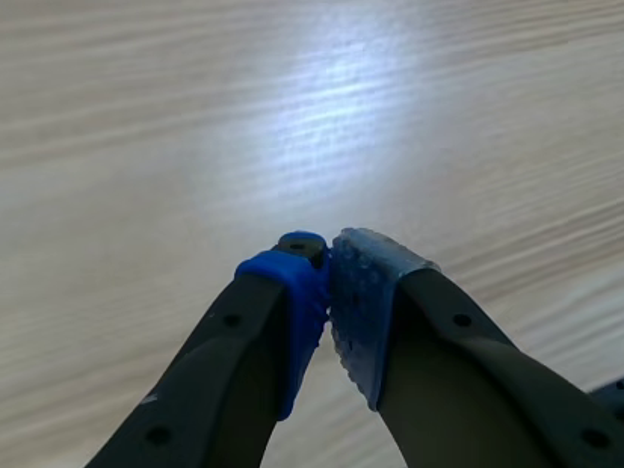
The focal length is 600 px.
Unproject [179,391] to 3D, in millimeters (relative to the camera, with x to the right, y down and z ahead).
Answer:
(-19, 23, 85)

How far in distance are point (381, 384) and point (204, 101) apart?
0.120 metres

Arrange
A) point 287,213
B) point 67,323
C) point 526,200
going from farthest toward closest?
point 526,200 → point 287,213 → point 67,323

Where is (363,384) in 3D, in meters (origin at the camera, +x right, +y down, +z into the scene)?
(0.011, 0.034, 0.135)

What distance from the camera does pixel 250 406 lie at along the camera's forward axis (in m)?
0.098

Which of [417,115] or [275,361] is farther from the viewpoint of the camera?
[417,115]

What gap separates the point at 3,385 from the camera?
0.159 m

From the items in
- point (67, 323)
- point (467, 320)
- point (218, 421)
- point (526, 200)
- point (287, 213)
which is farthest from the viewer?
point (526, 200)

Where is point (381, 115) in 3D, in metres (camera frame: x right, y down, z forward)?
(0.025, -0.043, 0.215)

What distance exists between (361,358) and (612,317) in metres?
0.116

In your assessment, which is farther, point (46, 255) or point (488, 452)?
point (46, 255)

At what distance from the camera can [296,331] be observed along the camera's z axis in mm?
126

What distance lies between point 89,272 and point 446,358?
116mm

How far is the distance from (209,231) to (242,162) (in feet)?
0.089

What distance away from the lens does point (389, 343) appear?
0.122 meters

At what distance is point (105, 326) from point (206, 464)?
0.353ft

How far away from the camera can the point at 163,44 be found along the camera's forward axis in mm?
207

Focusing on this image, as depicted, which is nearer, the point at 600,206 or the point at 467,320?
the point at 467,320

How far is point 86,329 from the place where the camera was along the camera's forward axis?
16.8 centimetres

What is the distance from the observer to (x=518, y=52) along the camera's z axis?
0.785ft

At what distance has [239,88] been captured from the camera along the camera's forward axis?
0.207m

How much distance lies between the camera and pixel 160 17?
211mm

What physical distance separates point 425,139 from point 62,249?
0.421 ft
